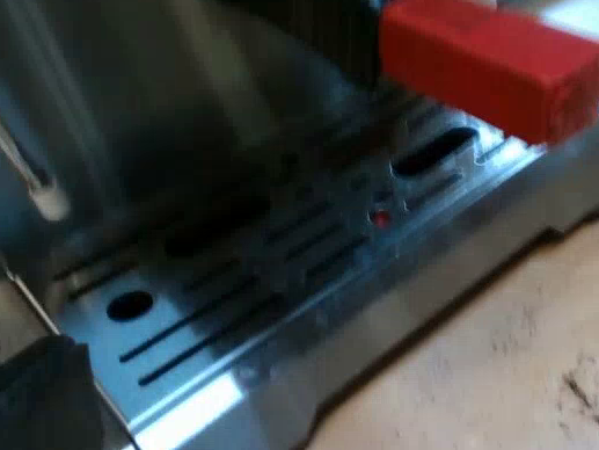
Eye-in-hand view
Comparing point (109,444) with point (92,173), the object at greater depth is point (92,173).
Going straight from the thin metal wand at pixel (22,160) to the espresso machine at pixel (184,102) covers eight centimetres.
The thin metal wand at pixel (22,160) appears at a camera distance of twenty-nine centimetres.
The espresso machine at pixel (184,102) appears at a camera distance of thirty-four centimetres.
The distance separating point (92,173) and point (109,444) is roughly thirteen centimetres.
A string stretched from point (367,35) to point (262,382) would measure fourteen centimetres.
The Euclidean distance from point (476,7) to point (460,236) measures seventeen centimetres.
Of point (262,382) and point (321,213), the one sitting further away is point (321,213).
